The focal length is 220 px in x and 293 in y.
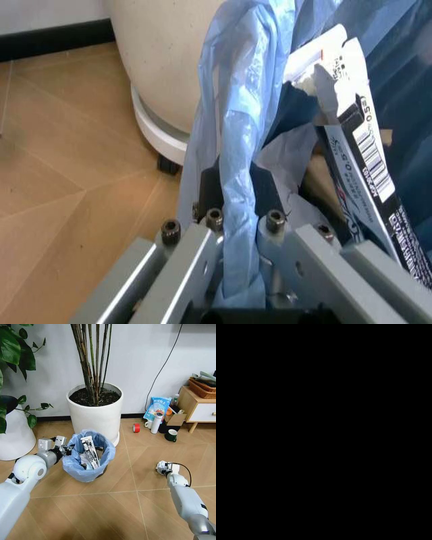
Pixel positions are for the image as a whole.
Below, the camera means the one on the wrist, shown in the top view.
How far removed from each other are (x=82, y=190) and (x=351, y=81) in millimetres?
564

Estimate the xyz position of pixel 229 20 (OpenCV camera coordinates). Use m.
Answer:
(0.008, -0.056, 0.114)

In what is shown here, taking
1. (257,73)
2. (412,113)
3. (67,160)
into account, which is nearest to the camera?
(257,73)

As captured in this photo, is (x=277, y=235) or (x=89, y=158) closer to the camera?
(x=277, y=235)

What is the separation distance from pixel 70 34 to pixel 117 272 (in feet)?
2.853

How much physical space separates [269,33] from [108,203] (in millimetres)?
514

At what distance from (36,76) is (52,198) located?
360 millimetres

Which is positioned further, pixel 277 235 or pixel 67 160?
pixel 67 160

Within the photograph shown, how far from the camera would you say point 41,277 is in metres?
0.428

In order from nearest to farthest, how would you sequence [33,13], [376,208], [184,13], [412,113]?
1. [376,208]
2. [412,113]
3. [184,13]
4. [33,13]

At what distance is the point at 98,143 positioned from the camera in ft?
1.925

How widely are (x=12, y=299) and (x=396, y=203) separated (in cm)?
58.4

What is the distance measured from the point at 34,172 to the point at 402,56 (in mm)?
691

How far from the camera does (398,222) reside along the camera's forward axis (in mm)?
129

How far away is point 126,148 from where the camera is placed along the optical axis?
1.923ft

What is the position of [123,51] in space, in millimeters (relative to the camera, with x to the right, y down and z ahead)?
(-160, -149, 387)

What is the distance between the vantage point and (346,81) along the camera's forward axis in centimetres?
12.0

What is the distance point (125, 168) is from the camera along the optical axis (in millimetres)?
560

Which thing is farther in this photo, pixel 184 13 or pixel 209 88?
pixel 184 13

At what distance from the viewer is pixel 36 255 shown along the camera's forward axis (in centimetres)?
44.6

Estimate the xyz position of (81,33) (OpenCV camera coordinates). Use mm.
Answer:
(-453, -331, 742)

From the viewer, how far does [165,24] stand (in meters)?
0.292

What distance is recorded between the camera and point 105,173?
548 mm
